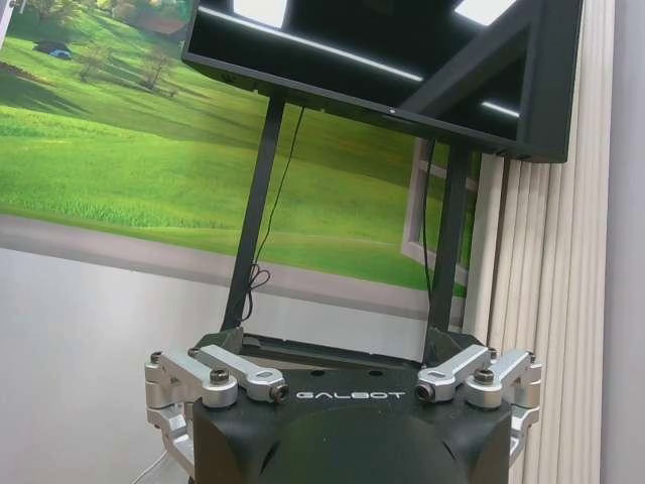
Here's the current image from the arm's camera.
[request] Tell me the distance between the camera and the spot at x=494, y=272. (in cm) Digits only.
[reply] 105.9
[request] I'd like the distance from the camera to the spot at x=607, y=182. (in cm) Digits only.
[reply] 111.4
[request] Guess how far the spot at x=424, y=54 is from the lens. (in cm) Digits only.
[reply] 94.8
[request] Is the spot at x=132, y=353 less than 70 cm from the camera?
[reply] No.
